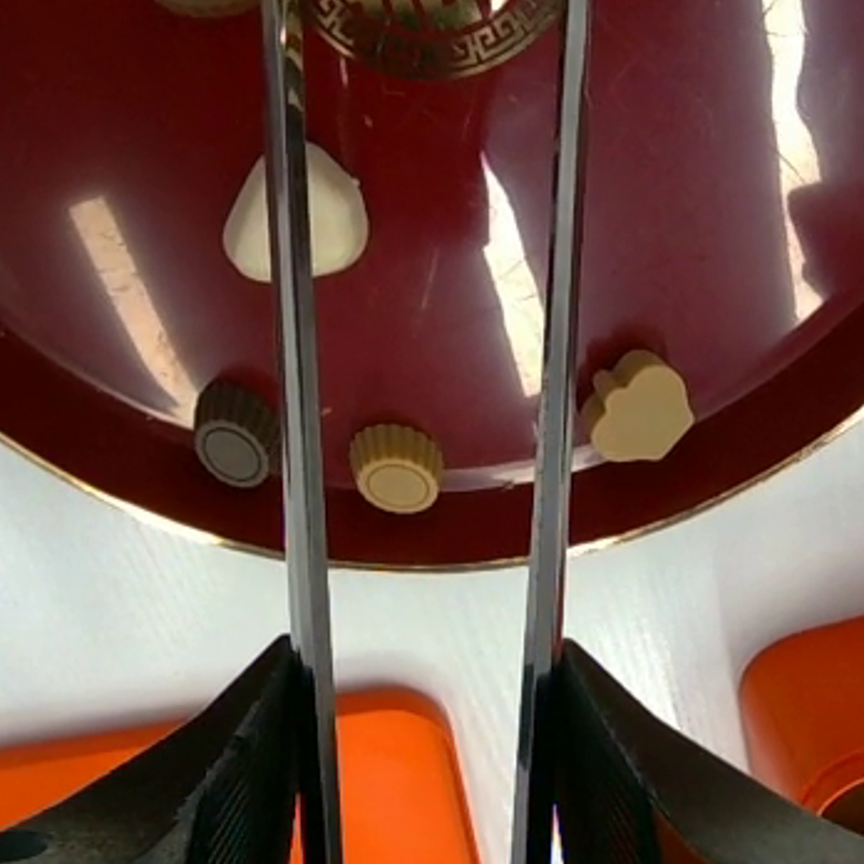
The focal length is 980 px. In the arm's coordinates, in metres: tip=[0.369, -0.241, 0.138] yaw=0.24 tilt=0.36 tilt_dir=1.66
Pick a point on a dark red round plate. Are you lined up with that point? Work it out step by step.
Dark red round plate: pixel (845, 122)
Spot straight below the gripper: (402, 377)
Offset right in the image ≈ 0.103 m
Offset up in the image ≈ 0.061 m
Image right, in the arm's axes = (cos(yaw), sin(yaw)) = (cos(0.24), sin(0.24)) = (0.971, 0.238)
Image up, in the arm's axes = (-sin(yaw), cos(yaw)) = (-0.238, 0.971)
Move = offset right * image right + offset up * image up = 0.103 * (0.971, 0.238) + 0.061 * (-0.238, 0.971) = (0.085, 0.084) m
Goal = tip + move = (0.369, -0.241) + (0.085, 0.084) = (0.454, -0.157) m
Length of the move = sqrt(0.085^2 + 0.084^2) = 0.120 m
Lined up (within 0.02 m)? 0.120 >= 0.02, so no
